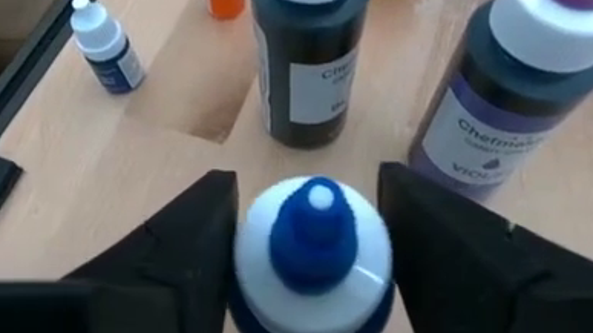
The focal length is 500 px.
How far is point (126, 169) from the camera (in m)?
0.19
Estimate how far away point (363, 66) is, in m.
0.21
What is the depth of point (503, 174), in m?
0.16
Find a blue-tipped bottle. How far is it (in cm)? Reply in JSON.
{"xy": [314, 287], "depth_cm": 7.9}
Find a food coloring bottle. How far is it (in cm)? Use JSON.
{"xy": [100, 39], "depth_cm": 18.8}
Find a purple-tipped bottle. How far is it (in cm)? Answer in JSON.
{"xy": [526, 69], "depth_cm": 11.8}
